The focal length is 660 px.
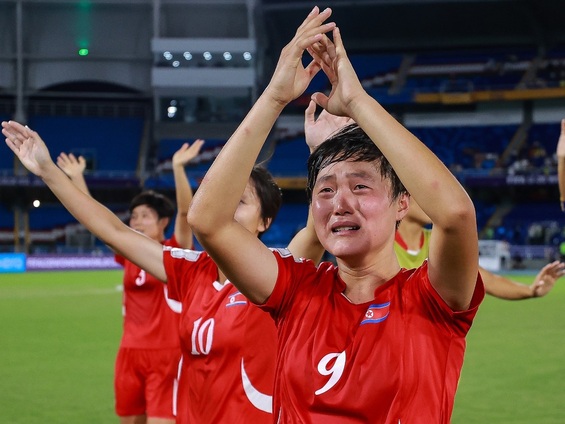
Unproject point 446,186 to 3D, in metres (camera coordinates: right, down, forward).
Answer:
(0.40, -0.06, 1.60)

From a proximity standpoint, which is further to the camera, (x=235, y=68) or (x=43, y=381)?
(x=235, y=68)

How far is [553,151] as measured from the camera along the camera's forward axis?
118 ft

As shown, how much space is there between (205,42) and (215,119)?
4300 mm

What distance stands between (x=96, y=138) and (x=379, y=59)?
17.5 m

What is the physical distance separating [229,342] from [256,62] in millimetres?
36079

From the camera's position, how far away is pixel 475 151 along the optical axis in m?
37.0

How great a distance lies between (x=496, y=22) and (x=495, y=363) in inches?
1282

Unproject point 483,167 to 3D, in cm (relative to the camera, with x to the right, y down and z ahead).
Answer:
(1094, -242, 3594)

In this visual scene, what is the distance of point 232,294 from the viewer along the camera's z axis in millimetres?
3095

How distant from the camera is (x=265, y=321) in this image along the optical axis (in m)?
3.07

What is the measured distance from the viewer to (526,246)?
29.6 meters

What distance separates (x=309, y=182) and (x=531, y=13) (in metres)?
37.3

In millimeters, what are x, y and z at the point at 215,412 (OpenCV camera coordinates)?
(-300, 898, 2969)

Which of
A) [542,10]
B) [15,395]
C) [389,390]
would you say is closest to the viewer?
[389,390]

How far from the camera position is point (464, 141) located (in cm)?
3766

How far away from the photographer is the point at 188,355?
3.12 m

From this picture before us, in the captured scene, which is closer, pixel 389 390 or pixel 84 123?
pixel 389 390

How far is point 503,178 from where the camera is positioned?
110 ft

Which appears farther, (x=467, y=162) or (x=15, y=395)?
(x=467, y=162)

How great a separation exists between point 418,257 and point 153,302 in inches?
79.0

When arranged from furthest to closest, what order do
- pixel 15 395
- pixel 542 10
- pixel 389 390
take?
pixel 542 10 > pixel 15 395 > pixel 389 390

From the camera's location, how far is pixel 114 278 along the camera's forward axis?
78.7ft
